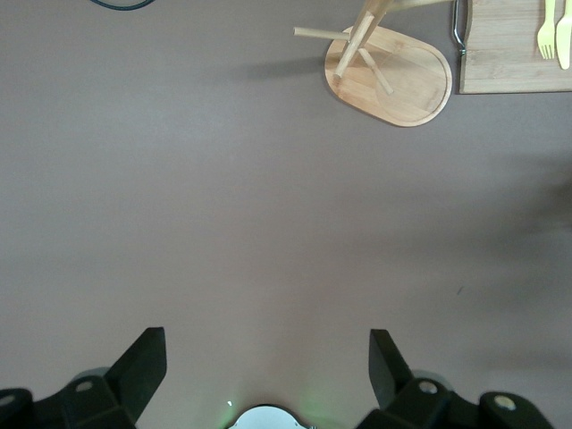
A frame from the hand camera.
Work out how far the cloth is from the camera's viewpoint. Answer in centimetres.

I can't tell, because I don't see any cloth.

